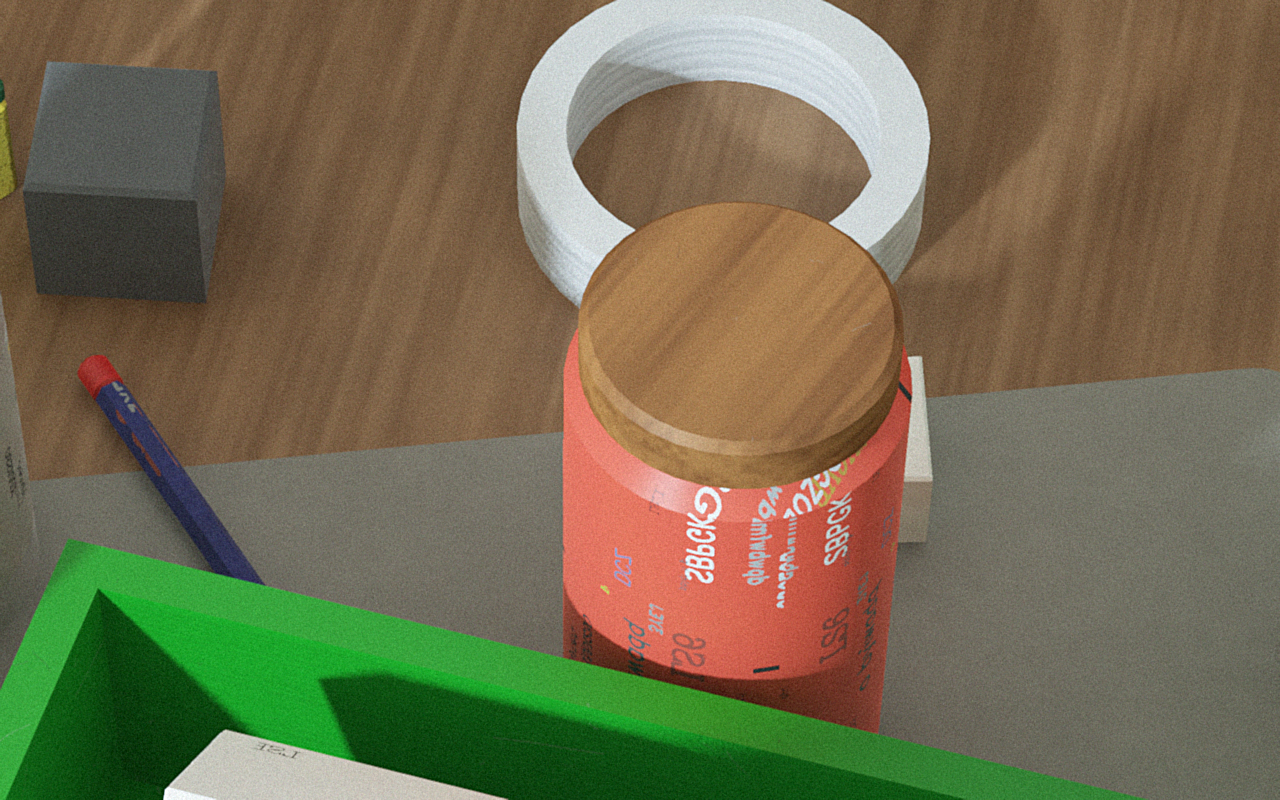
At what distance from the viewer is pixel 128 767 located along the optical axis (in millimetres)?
1007

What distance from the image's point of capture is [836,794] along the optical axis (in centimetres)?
93.7

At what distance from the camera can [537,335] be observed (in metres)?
1.094

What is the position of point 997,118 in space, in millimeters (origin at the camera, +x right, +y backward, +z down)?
(89, -1138, -70)

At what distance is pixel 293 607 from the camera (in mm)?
952

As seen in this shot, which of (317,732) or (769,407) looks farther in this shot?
(317,732)

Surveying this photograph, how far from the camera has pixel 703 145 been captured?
3.712ft

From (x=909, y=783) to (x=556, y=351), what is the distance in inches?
7.90

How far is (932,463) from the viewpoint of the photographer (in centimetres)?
107.2

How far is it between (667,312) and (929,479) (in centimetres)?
14.5

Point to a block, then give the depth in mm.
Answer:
(125,182), 1068 mm

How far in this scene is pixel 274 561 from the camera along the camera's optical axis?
1.051 metres

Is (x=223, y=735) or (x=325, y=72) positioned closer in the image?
(x=223, y=735)

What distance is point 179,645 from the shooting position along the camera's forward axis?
3.158 ft

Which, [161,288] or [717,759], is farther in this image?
[161,288]

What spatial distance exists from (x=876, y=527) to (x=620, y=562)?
0.172 feet

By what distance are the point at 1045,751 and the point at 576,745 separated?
0.127 metres

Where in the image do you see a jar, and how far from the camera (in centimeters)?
(737, 461), 89.3 centimeters

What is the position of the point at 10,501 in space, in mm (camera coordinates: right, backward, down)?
(-139, -1013, 22)
